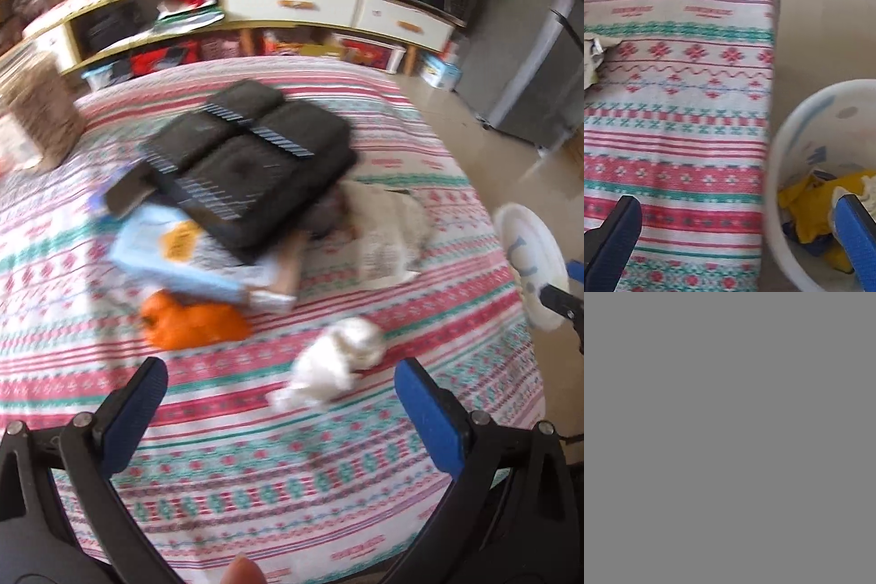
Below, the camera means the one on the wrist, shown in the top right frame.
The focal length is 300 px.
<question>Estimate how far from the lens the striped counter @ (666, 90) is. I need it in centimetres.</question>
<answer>20.3 centimetres, roughly.</answer>
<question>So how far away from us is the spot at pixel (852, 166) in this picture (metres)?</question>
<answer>About 0.352 metres.</answer>
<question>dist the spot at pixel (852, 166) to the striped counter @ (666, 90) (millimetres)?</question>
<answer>About 258 millimetres.</answer>
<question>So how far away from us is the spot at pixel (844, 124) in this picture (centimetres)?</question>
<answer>Maybe 26.7 centimetres.</answer>
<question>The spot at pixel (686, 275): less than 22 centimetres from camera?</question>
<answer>Yes</answer>
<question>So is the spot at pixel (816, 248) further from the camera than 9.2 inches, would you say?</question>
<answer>Yes</answer>
